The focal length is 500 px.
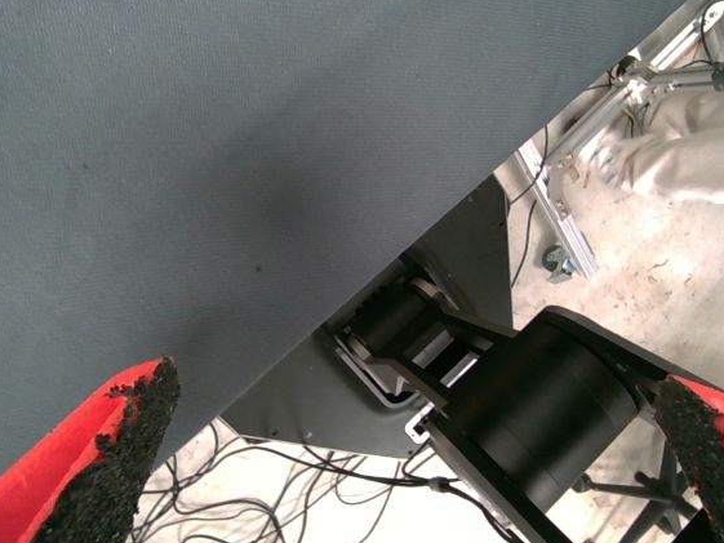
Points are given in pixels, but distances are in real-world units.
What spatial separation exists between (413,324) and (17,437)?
2.175ft

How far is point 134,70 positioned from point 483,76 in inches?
4.24

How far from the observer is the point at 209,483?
3.542 feet

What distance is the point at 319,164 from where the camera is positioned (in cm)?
15.3

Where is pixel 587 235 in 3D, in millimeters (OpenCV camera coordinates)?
(595, -95, 1304)

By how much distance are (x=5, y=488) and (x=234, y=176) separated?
9.9cm

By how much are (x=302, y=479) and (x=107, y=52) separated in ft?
3.839

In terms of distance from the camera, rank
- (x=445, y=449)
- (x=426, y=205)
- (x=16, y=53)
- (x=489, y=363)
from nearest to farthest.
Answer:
(x=16, y=53), (x=426, y=205), (x=445, y=449), (x=489, y=363)

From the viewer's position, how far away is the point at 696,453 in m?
0.083

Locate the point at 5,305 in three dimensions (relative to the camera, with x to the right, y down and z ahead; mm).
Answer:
(-92, 9, 130)

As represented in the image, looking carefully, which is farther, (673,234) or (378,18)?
(673,234)

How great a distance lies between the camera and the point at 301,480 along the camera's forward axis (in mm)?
1162

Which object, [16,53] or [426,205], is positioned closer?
[16,53]

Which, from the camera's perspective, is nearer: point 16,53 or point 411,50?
point 16,53

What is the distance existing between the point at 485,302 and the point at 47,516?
35.06 inches

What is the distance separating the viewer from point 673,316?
60.69 inches

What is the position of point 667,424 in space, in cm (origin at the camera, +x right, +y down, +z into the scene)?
(5.7, 2.9, 9.2)

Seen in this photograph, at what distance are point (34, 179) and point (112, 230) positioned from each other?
0.84 inches

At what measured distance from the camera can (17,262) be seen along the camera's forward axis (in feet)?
0.422

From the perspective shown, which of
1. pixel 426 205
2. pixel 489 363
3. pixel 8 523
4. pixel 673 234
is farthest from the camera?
pixel 673 234

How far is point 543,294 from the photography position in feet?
4.291

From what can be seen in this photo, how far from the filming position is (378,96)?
0.155 metres

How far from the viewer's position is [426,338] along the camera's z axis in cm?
73.8
